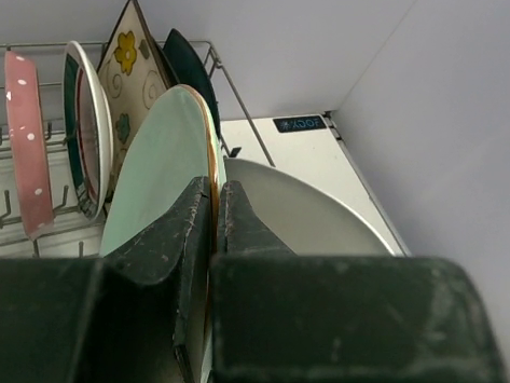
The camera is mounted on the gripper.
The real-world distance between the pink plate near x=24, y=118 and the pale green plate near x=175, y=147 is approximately 22.0 cm.
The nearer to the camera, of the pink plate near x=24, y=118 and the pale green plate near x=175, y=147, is the pale green plate.
